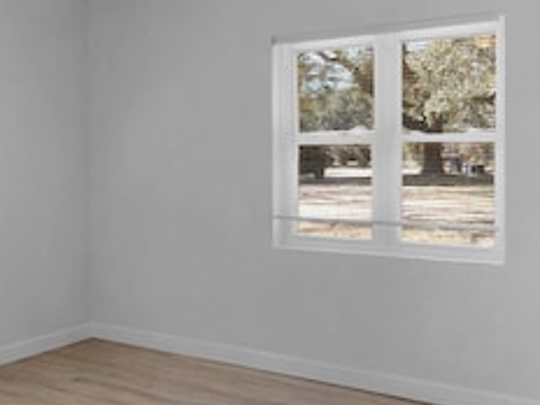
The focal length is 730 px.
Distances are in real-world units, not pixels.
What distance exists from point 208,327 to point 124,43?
6.78 ft

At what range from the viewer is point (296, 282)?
14.6 ft

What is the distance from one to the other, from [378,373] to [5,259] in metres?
2.49

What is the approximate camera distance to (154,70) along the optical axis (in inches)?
195

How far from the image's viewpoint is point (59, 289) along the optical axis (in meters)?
5.13

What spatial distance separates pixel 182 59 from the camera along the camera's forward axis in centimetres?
484

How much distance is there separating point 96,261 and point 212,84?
63.8 inches

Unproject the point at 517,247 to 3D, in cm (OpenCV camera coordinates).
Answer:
(125, 22, 374)

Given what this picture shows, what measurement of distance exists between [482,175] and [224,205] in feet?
5.38

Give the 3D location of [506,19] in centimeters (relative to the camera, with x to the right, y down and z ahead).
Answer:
(120, -94, 372)

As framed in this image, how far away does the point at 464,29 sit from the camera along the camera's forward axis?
3953mm

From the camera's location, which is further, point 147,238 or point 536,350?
point 147,238

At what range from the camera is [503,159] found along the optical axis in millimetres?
3788

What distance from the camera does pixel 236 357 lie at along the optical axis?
4702 millimetres

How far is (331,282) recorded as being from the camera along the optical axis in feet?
14.2

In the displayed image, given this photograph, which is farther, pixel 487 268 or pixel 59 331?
pixel 59 331

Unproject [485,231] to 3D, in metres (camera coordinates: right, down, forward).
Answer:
(1.14, 0.15, 3.91)

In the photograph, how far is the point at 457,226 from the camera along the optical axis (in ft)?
13.1

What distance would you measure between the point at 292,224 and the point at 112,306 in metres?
1.56

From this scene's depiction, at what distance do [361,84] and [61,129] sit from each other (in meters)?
2.18
